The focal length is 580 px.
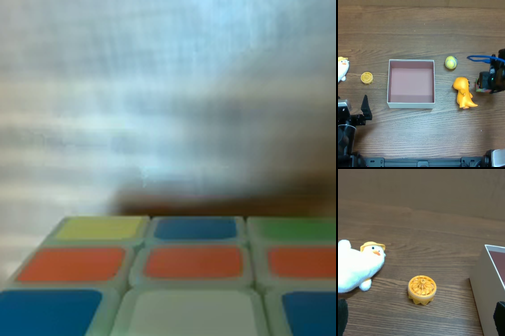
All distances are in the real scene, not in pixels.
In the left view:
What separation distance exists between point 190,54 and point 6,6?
0.146ft

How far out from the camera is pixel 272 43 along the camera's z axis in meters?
0.131

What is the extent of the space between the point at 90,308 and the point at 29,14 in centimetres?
8.7

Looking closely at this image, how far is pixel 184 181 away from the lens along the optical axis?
0.138 meters

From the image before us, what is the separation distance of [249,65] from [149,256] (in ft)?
0.197

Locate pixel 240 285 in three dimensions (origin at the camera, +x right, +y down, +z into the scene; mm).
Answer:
(10, 16, 77)

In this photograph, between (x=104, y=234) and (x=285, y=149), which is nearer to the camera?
(x=104, y=234)

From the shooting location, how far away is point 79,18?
0.447 ft

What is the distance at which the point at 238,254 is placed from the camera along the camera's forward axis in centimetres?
9.0

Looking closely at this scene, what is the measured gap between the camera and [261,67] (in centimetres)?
13.2

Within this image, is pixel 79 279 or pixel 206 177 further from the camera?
pixel 206 177

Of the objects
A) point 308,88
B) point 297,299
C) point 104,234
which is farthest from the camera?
point 308,88

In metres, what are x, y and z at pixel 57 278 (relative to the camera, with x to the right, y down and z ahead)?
(-0.016, 0.016, 0.082)

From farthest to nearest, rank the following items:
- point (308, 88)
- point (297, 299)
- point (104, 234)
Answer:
point (308, 88) > point (104, 234) > point (297, 299)

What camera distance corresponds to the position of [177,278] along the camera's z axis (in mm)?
81

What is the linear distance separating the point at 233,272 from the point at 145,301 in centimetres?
1.5

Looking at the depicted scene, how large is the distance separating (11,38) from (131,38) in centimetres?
2.9

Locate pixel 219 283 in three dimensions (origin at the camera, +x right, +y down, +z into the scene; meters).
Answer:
(0.007, 0.016, 0.078)

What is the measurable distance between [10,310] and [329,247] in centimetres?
5.0

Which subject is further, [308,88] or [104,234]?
[308,88]

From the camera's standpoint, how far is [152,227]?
106 mm

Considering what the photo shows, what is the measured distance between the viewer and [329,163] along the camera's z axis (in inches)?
5.22

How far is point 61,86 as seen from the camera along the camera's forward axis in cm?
13.9
